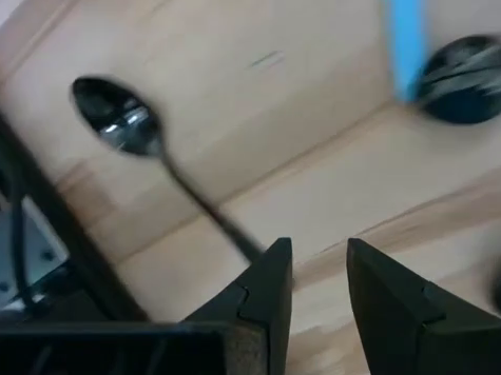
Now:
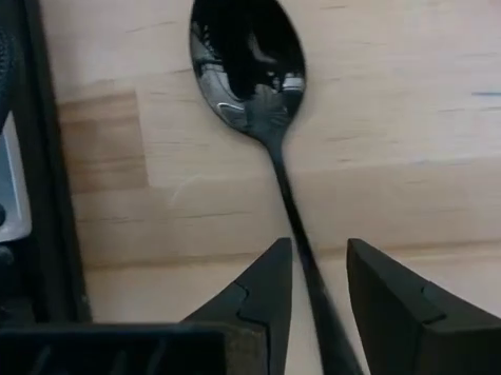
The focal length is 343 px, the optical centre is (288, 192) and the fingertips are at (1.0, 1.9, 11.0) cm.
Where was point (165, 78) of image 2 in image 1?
[93, 144]
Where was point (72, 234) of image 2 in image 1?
[94, 249]
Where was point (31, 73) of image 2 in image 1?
[24, 174]
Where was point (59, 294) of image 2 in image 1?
[100, 283]
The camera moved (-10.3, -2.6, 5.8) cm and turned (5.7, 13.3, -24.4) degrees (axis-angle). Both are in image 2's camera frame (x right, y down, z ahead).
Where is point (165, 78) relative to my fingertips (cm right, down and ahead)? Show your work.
In image 1: (93, 144)
Lens distortion: small
Without the rotation = (93, 144) rotated by (-5.7, -13.3, 24.4) degrees = (17, 67)
Disparity in x = 17 - 165 = -148 px
Pixels from centre = 17 - 288 = -271 px
Depth = (focal length × move right - pixels from centre × move ahead) / disparity = (343 × (-10.3) - (-271) × 5.8) / (-148) = (-3532.9 - (-1571.8)) / (-148) = -1961.1 / (-148) = 13.3 cm
Right of the camera = (x - centre x) × depth / focal length = (165 - 288) × 13.3 / 343 = -4.8 cm
Down from the camera = (y - centre y) × depth / focal length = (78 - 192) × 13.3 / 343 = -4.4 cm
Offset = (right, down, depth) - fingertips = (-4.8, -4.4, 13.3) - (1.0, 1.9, 11.0) = (-5.8, -6.3, 2.3) cm
Between the fingers? no
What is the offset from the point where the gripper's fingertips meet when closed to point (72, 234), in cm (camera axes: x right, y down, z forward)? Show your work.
In image 1: (94, 249)
Lens distortion: small
Without the rotation = (94, 249) rotated by (-5.7, -13.3, 24.4) degrees = (-46, 176)
Disparity in x = -46 - 72 = -118 px
Pixels from centre = -46 - 288 = -334 px
Depth = (focal length × move right - pixels from centre × move ahead) / disparity = (343 × (-10.3) - (-334) × 5.8) / (-118) = (-3532.9 - (-1937.2)) / (-118) = -1595.7 / (-118) = 13.5 cm
Right of the camera = (x - centre x) × depth / focal length = (72 - 288) × 13.5 / 343 = -8.5 cm
Down from the camera = (y - centre y) × depth / focal length = (234 - 192) × 13.5 / 343 = 1.7 cm
Offset = (right, down, depth) - fingertips = (-8.5, 1.7, 13.5) - (1.0, 1.9, 11.0) = (-9.5, -0.2, 2.5) cm
Between the fingers? no
